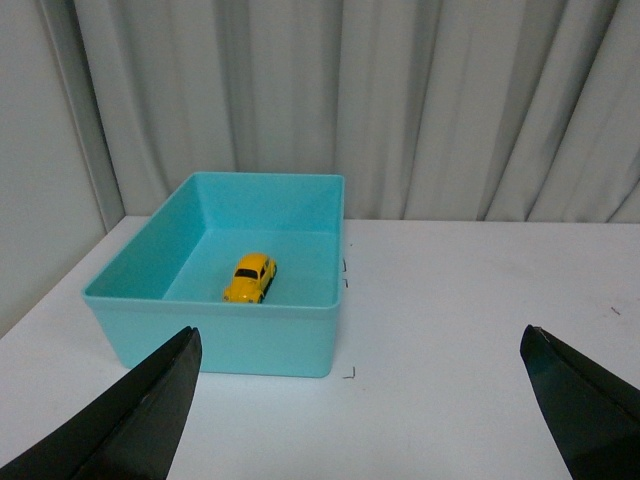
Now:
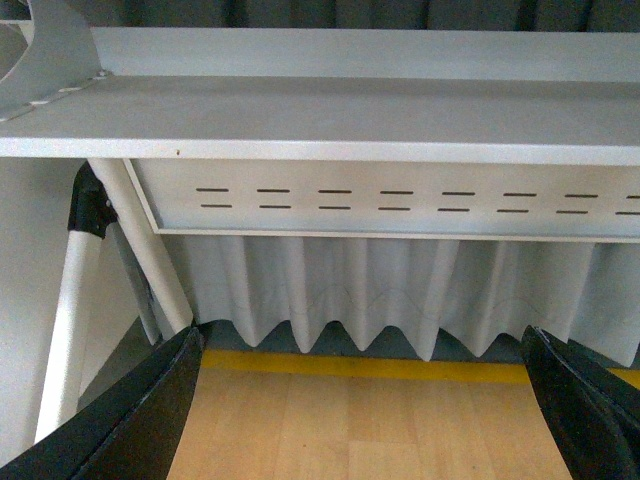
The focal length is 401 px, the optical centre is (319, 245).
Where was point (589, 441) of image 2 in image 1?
on the gripper
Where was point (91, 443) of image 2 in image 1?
on the gripper
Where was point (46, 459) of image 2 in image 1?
on the gripper
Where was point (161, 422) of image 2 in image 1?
on the gripper
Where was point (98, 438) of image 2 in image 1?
on the gripper
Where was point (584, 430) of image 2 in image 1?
on the gripper
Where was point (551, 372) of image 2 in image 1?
on the gripper
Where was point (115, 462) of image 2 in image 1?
on the gripper
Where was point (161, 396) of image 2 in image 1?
on the gripper
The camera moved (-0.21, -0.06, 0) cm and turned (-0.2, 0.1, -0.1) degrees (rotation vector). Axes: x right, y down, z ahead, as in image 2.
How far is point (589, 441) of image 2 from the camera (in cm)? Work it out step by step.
In image 1: it moves with the camera, so can't triangulate
Depth by eye ≈ 7.7 cm
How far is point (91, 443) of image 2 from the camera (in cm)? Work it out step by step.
In image 1: it moves with the camera, so can't triangulate
Depth by eye ≈ 6.3 cm
